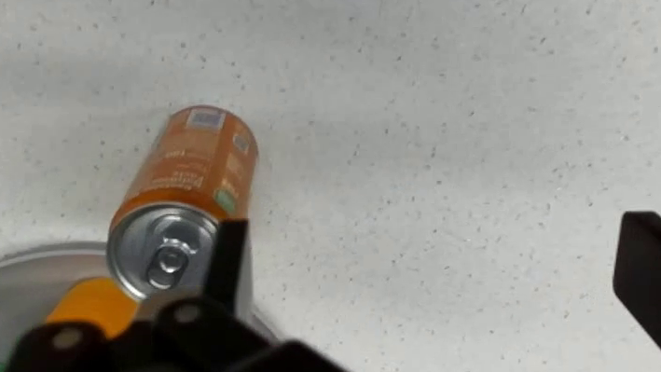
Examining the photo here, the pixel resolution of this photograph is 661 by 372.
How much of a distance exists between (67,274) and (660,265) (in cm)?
33.8

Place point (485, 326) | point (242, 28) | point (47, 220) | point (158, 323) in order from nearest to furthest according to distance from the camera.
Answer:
point (158, 323) → point (242, 28) → point (47, 220) → point (485, 326)

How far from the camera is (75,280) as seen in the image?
0.398 m

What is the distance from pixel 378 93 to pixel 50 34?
0.552 feet

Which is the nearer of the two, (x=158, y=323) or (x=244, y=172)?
(x=158, y=323)

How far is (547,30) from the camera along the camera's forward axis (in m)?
0.343

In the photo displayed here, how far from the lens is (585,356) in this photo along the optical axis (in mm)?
438

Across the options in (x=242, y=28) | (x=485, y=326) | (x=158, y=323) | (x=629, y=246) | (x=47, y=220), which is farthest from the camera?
(x=485, y=326)

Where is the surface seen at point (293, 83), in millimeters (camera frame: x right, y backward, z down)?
(-20, -352, -53)

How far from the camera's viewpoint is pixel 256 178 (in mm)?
377

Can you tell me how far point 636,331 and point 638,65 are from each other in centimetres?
17.2

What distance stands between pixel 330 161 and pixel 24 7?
6.81 inches

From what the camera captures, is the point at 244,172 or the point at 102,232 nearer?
the point at 244,172

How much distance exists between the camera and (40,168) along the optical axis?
1.208 feet

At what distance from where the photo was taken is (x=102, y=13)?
0.331 meters

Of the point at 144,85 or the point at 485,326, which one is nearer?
the point at 144,85

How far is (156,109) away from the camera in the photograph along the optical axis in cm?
35.6

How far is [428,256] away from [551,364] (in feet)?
0.377

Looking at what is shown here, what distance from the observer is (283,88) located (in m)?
0.353

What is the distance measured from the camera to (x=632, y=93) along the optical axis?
1.184 feet

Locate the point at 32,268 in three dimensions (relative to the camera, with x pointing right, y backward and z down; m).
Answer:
(-0.174, -0.393, 0.048)

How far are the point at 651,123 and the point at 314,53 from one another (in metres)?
0.183

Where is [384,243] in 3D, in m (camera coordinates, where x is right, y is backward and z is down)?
(0.031, -0.398, 0.033)
